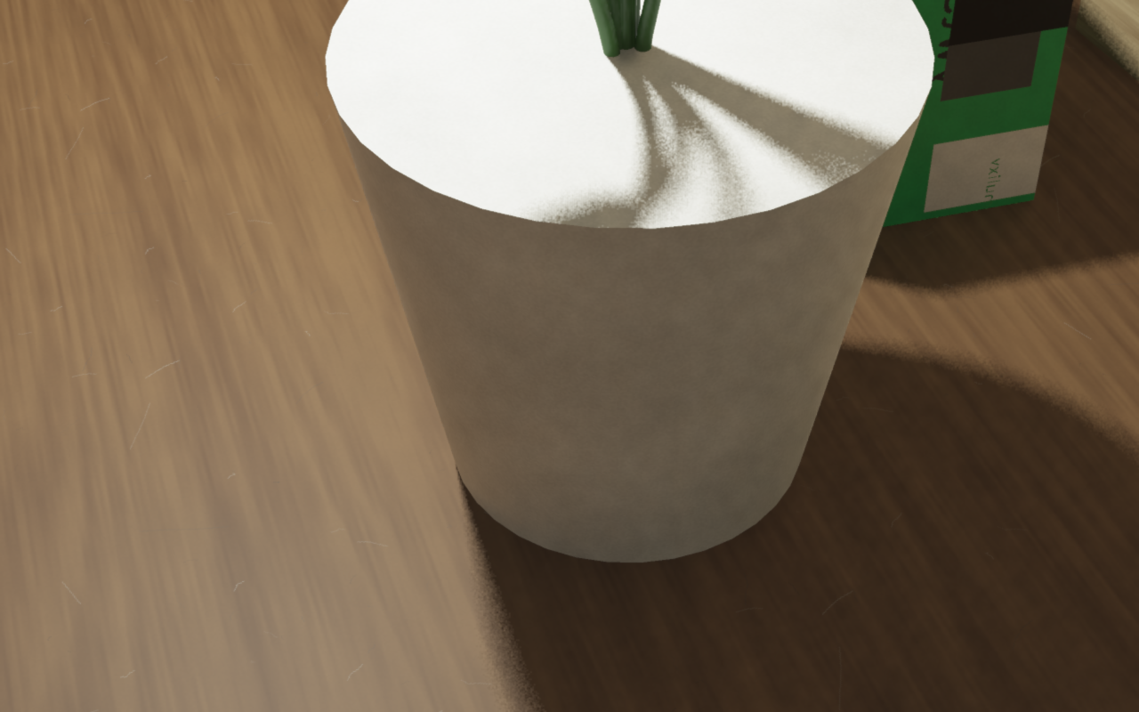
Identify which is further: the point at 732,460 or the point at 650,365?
the point at 732,460

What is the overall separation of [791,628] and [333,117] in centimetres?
27.2

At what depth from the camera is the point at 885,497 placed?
479 mm

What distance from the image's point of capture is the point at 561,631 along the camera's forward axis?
1.465ft

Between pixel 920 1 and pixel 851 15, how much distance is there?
3.90 inches

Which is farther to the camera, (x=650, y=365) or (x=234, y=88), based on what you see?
(x=234, y=88)

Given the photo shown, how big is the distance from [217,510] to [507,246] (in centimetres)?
15.0

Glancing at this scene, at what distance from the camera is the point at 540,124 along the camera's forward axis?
1.278 ft

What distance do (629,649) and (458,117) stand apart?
0.142 meters

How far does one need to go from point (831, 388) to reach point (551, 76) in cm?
15.4

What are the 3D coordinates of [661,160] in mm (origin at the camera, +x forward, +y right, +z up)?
(379, 20, 42)

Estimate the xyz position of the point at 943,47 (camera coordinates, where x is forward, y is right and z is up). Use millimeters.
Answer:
(525, 112, 92)

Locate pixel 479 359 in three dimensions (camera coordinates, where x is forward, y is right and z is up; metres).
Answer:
(0.414, -0.021, -0.001)

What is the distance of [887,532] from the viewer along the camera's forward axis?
46.9cm

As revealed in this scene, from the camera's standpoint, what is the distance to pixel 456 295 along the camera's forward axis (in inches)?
15.69

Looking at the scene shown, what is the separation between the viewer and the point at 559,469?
434 mm

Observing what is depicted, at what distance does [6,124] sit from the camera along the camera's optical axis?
621 millimetres

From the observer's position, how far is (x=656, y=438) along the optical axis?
1.377 feet

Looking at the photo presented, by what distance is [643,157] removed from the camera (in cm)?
38.0

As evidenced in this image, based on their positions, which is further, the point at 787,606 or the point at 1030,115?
the point at 1030,115

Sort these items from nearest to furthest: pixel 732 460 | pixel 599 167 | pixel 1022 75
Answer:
1. pixel 599 167
2. pixel 732 460
3. pixel 1022 75

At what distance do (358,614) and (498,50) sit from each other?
0.149 m

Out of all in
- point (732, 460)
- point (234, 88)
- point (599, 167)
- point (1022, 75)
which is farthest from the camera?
point (234, 88)
